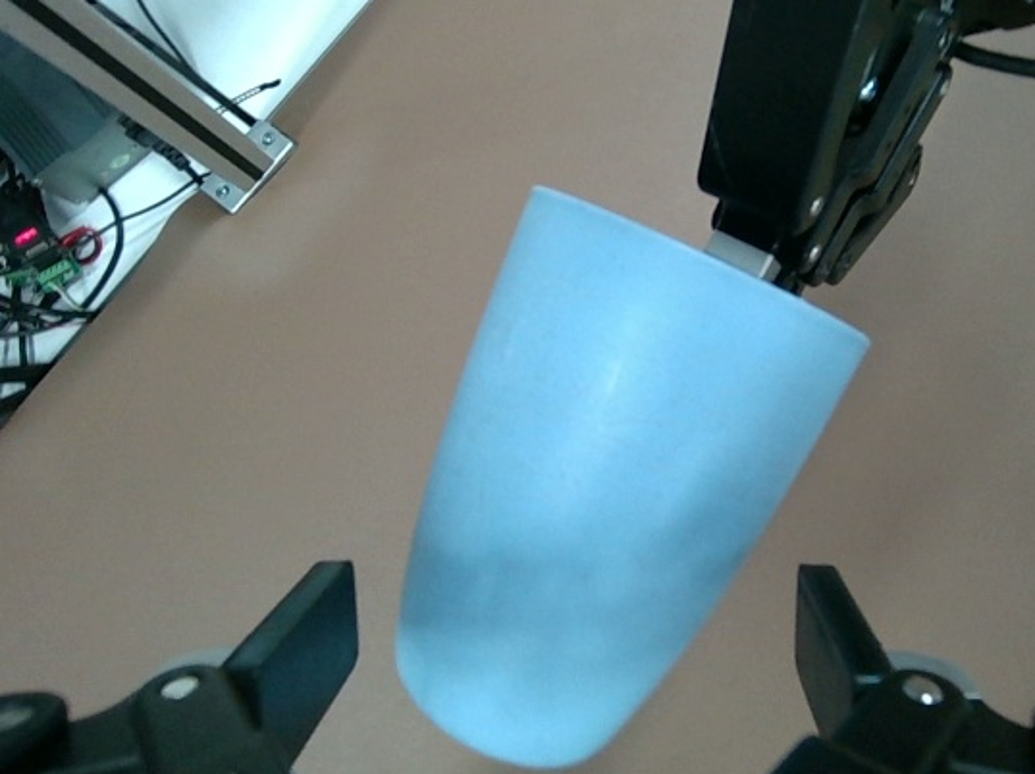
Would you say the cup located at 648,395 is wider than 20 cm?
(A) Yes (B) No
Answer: B
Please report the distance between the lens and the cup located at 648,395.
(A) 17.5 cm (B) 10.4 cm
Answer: A
